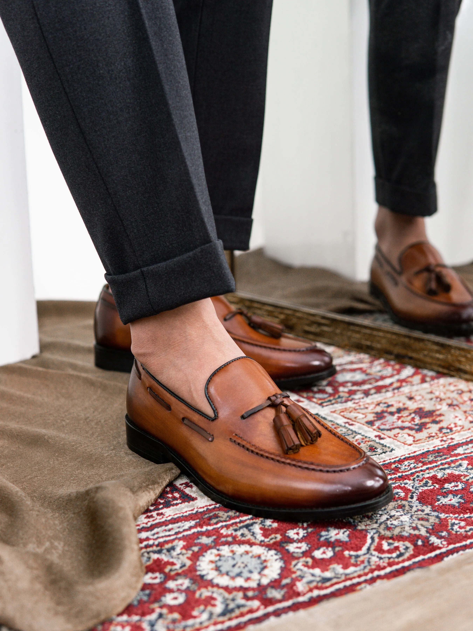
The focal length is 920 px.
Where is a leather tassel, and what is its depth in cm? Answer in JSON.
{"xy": [286, 433], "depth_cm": 87.0}
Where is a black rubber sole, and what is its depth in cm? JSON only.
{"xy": [270, 513], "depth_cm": 87.1}
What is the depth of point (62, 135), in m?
0.88
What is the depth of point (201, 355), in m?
0.93
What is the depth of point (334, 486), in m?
0.84
